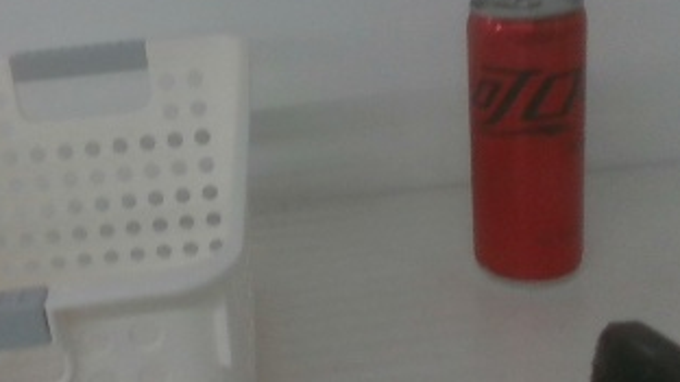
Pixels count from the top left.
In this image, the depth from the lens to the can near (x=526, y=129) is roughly 47.2 cm.
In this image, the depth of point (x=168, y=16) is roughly 58.9 cm.
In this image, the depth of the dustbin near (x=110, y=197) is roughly 53.6 cm.
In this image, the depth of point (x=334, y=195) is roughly 65.3 cm.
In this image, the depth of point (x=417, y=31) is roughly 61.0 cm.
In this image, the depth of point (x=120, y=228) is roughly 54.5 cm.
